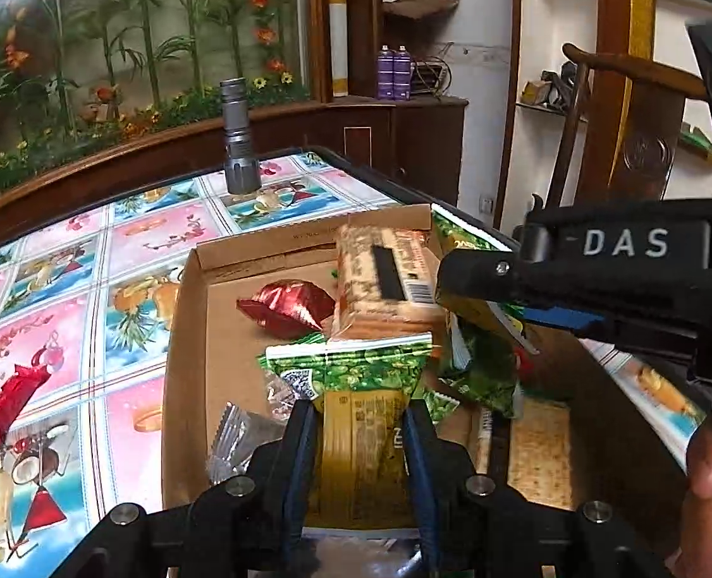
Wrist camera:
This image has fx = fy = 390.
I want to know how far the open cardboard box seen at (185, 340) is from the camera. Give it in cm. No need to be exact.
21 cm from the camera.
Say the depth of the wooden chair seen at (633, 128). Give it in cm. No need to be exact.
Close to 58 cm.
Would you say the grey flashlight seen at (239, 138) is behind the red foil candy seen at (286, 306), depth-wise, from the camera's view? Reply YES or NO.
YES
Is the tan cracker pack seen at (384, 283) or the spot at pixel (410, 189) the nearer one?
The tan cracker pack seen at (384, 283) is closer.
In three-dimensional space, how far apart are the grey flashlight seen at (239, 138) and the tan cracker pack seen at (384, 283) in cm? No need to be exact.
Around 34 cm.
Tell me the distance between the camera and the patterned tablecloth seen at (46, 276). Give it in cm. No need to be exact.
It's roughly 33 cm from the lens.
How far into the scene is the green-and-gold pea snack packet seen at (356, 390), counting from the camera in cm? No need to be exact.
It's about 11 cm away.
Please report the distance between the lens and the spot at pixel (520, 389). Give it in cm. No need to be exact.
About 17 cm.
